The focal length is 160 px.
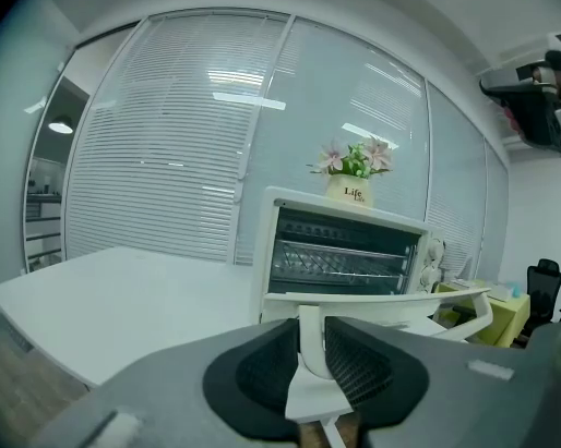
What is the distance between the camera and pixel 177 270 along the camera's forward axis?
1.742ft

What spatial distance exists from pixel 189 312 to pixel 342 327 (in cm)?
36.8

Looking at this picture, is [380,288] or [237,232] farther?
[237,232]

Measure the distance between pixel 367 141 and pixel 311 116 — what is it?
53.4 centimetres

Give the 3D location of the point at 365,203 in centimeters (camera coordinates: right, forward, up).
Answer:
(19.0, 34.2, 5.0)

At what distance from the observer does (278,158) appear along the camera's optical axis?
708 millimetres

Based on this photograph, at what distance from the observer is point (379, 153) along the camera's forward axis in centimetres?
29.0

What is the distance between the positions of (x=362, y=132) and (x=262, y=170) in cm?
55.8

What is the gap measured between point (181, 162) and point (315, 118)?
25.29 inches

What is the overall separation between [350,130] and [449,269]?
1.286 m

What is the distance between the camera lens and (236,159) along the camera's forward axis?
69.6 centimetres

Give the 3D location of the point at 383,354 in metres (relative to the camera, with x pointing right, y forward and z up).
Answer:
(0.041, 0.048, -0.055)

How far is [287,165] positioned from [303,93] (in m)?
0.400

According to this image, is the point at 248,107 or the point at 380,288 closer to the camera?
the point at 380,288

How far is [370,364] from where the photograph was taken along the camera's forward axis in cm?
5.2

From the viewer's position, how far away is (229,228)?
703 mm

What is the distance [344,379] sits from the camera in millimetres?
70

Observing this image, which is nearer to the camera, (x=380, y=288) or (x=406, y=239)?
(x=406, y=239)

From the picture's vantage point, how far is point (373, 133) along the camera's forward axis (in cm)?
74.9

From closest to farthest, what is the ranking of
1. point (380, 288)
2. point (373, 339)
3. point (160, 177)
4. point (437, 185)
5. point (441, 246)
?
point (373, 339), point (441, 246), point (380, 288), point (160, 177), point (437, 185)

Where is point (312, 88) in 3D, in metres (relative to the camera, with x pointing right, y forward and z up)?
(0.139, 0.710, 0.694)

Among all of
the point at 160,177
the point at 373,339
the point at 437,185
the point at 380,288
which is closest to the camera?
the point at 373,339

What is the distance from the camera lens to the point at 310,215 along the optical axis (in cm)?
27.7
